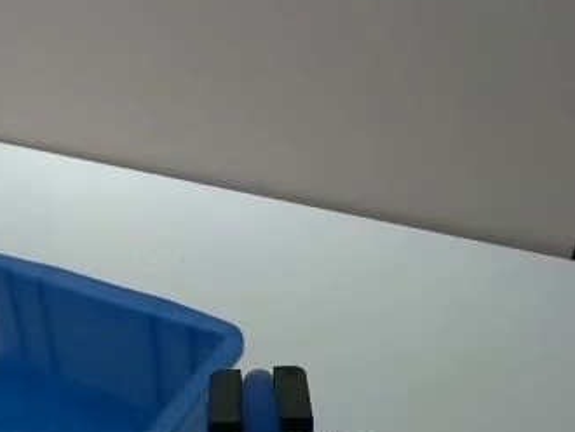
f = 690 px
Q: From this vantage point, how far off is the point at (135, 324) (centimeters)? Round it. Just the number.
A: 36
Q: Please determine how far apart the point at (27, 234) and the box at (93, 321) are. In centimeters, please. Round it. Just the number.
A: 22
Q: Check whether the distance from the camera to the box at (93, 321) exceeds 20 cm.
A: yes
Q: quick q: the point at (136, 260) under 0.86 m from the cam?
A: yes
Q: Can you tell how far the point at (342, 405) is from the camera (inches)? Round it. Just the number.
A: 16
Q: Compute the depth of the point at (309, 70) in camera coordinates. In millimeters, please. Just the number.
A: 556
